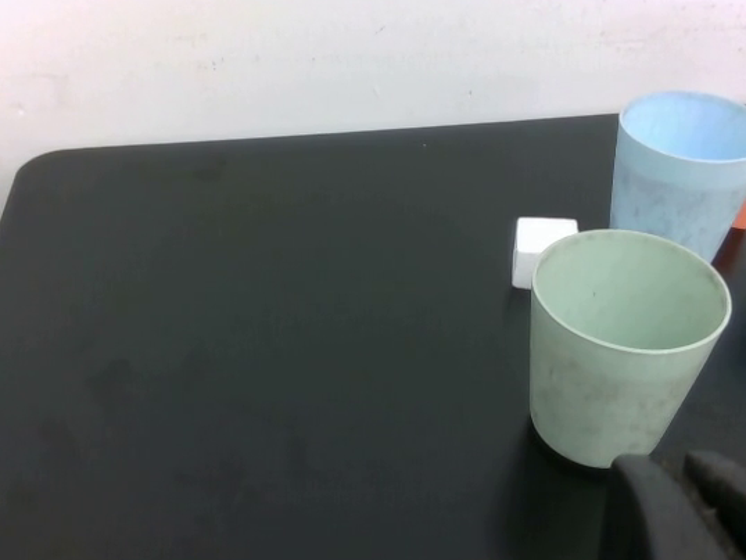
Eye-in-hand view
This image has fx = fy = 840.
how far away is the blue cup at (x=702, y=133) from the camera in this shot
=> 47.9 cm
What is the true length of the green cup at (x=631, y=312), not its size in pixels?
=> 10.5 cm
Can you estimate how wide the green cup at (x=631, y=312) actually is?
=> 7.3 cm
